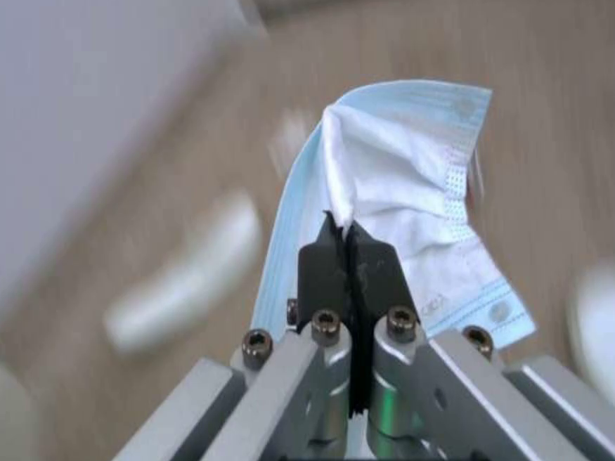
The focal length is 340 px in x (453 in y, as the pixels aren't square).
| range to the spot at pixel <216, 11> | 120.6 cm |
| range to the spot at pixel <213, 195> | 67.4 cm |
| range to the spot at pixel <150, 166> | 82.8 cm |
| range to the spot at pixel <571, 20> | 68.2 cm |
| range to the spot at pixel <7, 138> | 64.2 cm |
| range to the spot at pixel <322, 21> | 107.0 cm |
